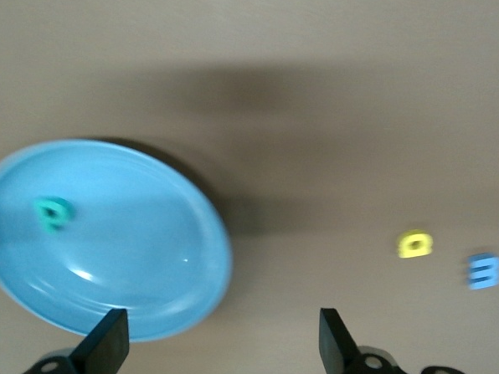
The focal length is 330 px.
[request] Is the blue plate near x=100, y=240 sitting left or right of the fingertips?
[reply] Pretty sure it's left.
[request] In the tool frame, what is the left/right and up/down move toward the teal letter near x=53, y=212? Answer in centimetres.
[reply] It's 14.5 cm to the left and 3.7 cm up.
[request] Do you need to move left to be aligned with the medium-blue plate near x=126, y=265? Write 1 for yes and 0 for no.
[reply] 1
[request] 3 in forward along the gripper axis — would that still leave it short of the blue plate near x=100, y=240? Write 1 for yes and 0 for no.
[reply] 1
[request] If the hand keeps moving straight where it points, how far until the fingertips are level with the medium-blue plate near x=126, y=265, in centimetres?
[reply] Approx. 12.4 cm.
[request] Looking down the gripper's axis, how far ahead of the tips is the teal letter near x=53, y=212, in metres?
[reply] The teal letter near x=53, y=212 is 0.099 m ahead.
